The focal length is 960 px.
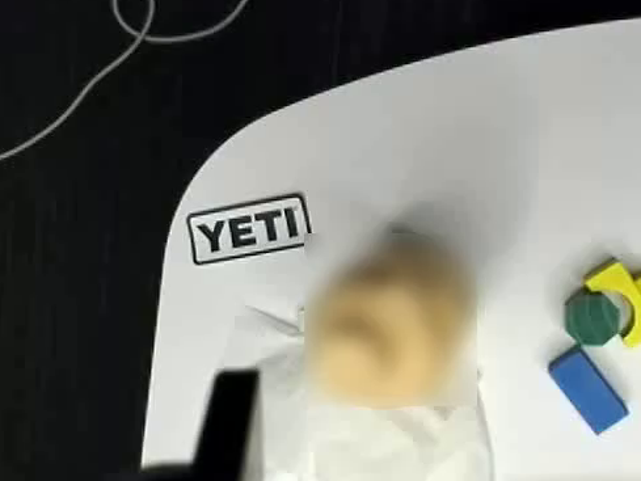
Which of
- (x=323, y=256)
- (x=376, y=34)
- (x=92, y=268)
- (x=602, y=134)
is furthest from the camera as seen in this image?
(x=92, y=268)

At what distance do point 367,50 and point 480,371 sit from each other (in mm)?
858

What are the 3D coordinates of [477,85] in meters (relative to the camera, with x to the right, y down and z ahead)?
(0.120, -0.118, 0.742)

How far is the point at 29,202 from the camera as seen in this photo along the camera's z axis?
164.4 centimetres

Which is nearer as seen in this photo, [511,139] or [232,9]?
[511,139]

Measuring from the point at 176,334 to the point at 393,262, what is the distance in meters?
0.218

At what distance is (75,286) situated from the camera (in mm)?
1636

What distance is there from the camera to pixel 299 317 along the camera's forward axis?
2.570 feet

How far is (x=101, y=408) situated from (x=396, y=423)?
3.353 ft

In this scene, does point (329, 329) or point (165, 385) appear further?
point (165, 385)

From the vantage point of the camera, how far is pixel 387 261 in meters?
0.703

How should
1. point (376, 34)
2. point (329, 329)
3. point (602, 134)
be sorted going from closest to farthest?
point (329, 329), point (602, 134), point (376, 34)

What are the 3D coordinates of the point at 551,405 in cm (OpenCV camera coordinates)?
(18.1, 13.0, 74.4)

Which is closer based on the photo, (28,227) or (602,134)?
(602,134)

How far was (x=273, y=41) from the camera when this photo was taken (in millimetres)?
1542

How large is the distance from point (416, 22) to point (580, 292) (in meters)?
0.864

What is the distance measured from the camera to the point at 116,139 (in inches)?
63.20

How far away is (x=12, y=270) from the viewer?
1.659 metres

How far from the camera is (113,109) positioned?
160.3 centimetres

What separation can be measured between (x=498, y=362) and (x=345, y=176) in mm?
191

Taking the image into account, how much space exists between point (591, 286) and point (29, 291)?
117.4 centimetres

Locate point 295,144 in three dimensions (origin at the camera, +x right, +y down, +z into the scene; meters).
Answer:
(-0.020, -0.076, 0.777)

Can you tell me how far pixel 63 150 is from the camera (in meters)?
1.626
